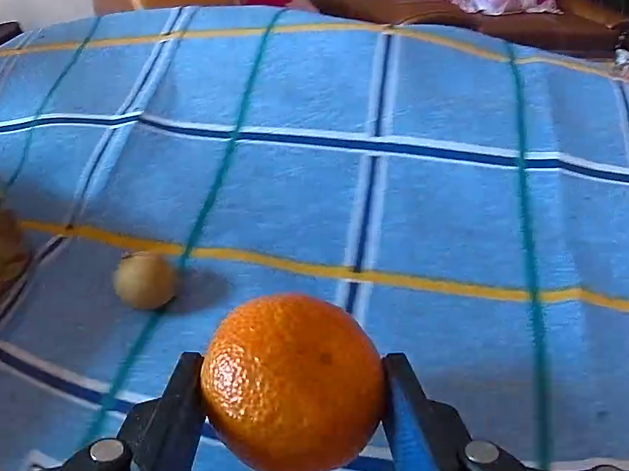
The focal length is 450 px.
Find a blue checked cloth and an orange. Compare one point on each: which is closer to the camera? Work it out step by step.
Blue checked cloth: pixel (367, 191), depth ≈ 21.6 cm
Orange: pixel (291, 379), depth ≈ 9.4 cm
Depths: 9.4 < 21.6
Answer: orange
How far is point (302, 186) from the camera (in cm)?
22.1
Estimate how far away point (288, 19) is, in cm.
26.4
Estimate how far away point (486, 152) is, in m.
0.214
